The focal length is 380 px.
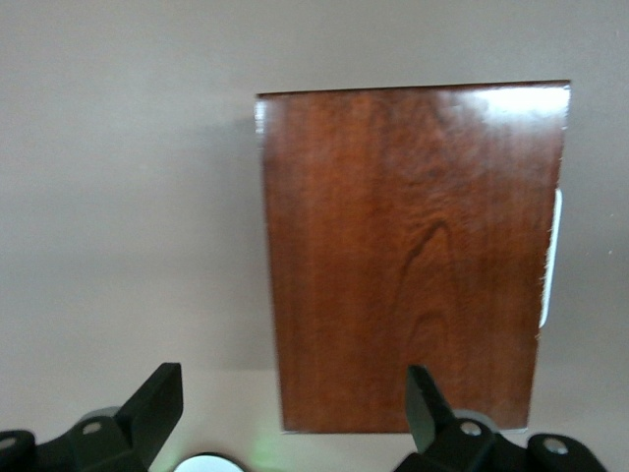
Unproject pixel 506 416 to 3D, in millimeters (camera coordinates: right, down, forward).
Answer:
(193, 180, 386)

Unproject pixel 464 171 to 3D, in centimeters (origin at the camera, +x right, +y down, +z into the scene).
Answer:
(12.6, -5.9, 32.6)

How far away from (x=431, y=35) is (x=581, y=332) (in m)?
0.492

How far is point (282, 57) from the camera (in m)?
0.503

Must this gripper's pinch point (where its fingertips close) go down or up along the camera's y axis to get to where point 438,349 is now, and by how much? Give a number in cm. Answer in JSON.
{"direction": "down", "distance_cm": 4.4}

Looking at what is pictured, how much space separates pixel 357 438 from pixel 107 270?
50.0 centimetres

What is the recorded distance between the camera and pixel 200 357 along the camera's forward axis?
0.628m

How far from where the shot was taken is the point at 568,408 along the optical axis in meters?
0.618

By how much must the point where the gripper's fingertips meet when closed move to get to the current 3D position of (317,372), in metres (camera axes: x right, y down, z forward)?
(0.011, 0.071, 0.220)

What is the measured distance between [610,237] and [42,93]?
834 mm

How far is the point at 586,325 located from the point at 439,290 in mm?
385

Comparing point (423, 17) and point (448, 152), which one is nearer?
point (448, 152)

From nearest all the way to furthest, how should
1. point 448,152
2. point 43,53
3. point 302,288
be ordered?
1. point 448,152
2. point 302,288
3. point 43,53

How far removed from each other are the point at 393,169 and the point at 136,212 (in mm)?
414

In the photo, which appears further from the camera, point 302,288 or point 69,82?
point 69,82

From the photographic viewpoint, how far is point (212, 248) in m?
0.577

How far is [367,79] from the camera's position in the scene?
50.5cm

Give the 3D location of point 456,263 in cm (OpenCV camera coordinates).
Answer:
(12.7, 2.1, 34.7)

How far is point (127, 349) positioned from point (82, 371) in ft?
0.318

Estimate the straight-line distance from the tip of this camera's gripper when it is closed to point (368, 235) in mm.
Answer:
200

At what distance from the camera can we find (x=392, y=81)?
1.654 ft

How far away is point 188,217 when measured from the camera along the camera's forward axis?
1.858ft

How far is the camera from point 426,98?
0.312 metres

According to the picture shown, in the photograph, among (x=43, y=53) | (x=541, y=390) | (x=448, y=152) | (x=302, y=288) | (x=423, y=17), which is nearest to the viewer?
(x=448, y=152)

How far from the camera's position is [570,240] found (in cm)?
54.9

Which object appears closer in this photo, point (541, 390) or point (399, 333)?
point (399, 333)

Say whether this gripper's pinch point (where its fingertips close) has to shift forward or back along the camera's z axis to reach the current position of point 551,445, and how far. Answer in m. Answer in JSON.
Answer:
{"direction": "back", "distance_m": 0.069}
